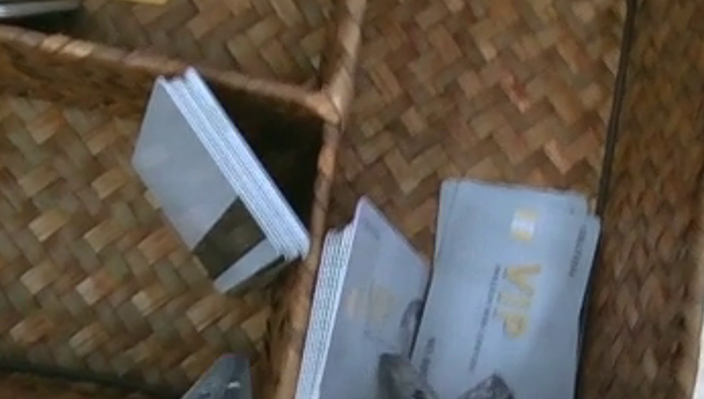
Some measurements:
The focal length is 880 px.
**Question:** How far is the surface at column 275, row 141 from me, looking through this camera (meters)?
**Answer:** Roughly 0.266 m.

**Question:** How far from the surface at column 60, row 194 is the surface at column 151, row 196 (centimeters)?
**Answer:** It comes to 3.0 cm.

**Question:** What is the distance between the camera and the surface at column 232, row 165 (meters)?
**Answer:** Close to 0.218 m.

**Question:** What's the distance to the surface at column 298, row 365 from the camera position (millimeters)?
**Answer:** Looks like 224 mm.

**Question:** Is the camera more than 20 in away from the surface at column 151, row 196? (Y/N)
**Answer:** N

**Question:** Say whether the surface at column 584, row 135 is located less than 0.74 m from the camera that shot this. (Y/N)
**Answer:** Y

